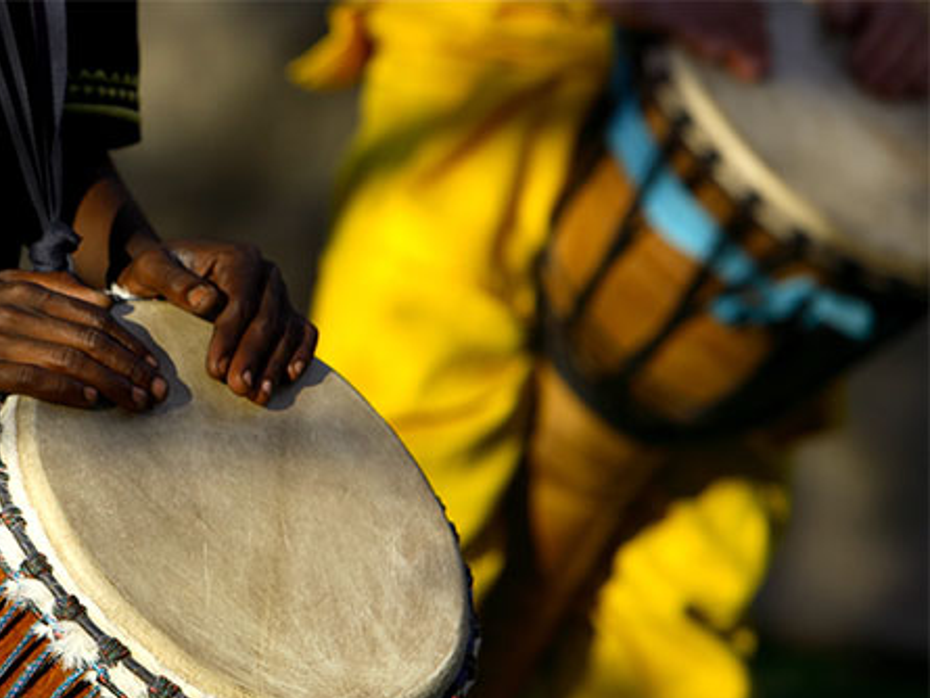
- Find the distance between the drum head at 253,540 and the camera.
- Estimated at 1.52m.
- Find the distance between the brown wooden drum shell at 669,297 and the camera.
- Estimated at 2.29m.
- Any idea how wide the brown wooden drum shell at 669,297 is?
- 0.28m, roughly.
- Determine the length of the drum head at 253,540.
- close to 0.31m
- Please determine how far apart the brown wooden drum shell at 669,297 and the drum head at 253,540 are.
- Estimated: 0.87m.
